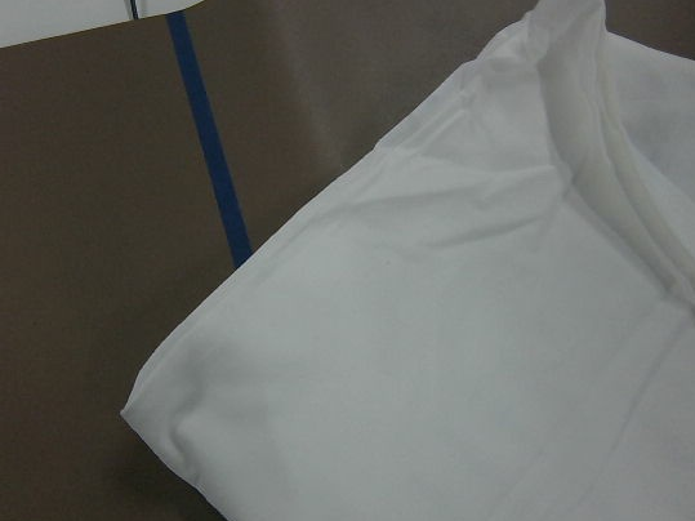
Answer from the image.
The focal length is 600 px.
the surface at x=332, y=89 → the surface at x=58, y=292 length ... 17.4 centimetres
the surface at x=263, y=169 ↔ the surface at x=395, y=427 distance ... 14.3 centimetres
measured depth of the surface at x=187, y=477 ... 24.7 centimetres
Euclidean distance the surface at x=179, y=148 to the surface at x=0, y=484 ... 17.5 centimetres
